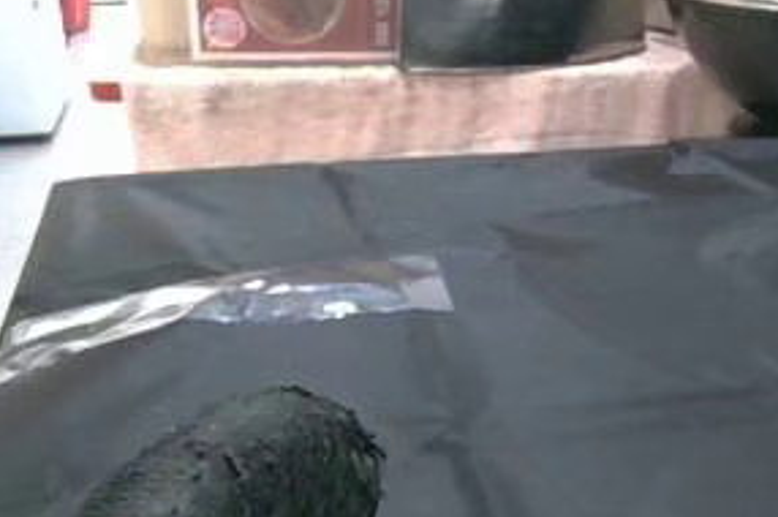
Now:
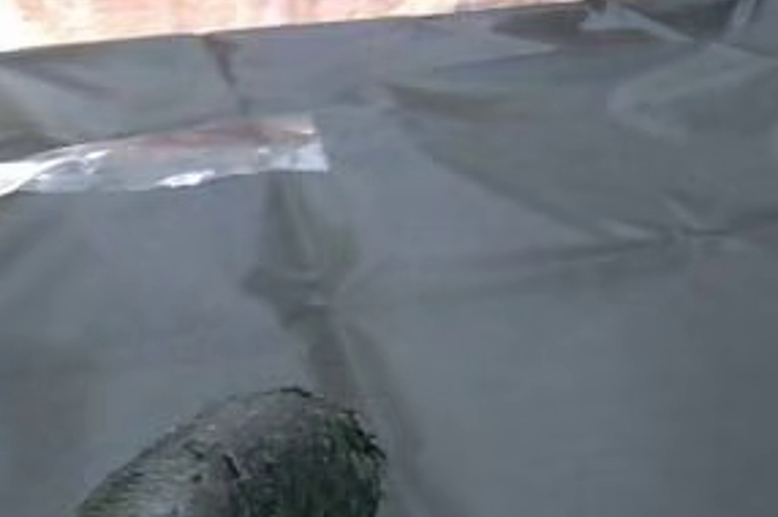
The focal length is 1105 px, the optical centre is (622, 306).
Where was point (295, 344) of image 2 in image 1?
[433, 476]
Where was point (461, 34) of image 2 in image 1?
[560, 178]
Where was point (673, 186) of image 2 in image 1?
[763, 338]
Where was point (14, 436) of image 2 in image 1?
out of view
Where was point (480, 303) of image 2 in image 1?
[599, 444]
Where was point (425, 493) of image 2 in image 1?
out of view
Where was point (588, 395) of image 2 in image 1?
out of view
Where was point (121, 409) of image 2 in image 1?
out of view
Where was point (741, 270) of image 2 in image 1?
out of view
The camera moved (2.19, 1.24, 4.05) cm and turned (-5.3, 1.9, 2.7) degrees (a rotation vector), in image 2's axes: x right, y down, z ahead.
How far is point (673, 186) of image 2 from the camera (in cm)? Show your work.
Match in image 1: (763, 338)
Lens distortion: small
With the camera's turn undone = (763, 338) rotated by (5.3, -1.9, -2.7) degrees = (725, 230)
Shift in x = 725 - 673 = 52 px
Pixels from centre = 725 - 622 = 103 px
Depth = (focal length × move right - pixels from centre × move ahead) / shift = (1105 × 2.19 - 103 × 4.05) / 52 = (2419.95 - 417.15) / 52 = 2002.8 / 52 = 38.5 cm
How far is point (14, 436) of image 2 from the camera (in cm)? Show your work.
Match in image 1: out of view, so can't triangulate
Estimated depth ≈ 24.5 cm
